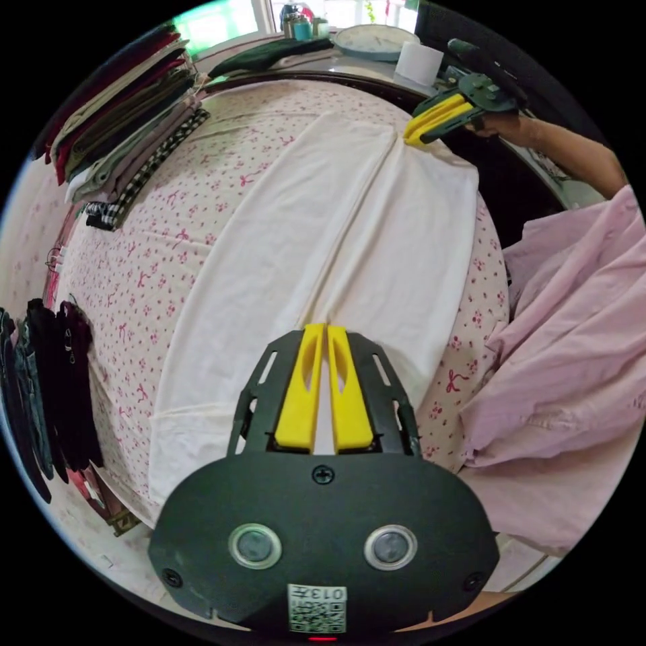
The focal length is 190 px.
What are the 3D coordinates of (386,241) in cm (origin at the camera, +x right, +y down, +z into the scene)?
(8.1, -11.2, 22.4)

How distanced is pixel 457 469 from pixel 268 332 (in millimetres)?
360

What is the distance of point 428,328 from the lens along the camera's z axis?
0.719 feet

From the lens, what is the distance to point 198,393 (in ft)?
0.733

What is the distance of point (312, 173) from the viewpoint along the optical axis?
233 mm

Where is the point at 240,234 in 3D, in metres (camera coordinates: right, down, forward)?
(-0.118, -0.130, 0.232)

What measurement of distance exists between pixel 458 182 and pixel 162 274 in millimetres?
532

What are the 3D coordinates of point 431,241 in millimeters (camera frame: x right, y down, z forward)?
(149, -120, 225)

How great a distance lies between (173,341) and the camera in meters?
0.228

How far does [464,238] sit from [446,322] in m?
0.142

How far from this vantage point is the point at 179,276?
235mm

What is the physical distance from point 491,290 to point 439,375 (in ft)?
0.530

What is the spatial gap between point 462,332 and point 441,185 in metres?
0.244

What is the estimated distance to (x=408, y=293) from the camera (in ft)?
0.727

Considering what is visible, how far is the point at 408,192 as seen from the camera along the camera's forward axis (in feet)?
0.745

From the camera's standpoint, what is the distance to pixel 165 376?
225 mm

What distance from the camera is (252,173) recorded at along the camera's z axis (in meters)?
0.242

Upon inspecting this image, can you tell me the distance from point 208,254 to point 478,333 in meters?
0.407
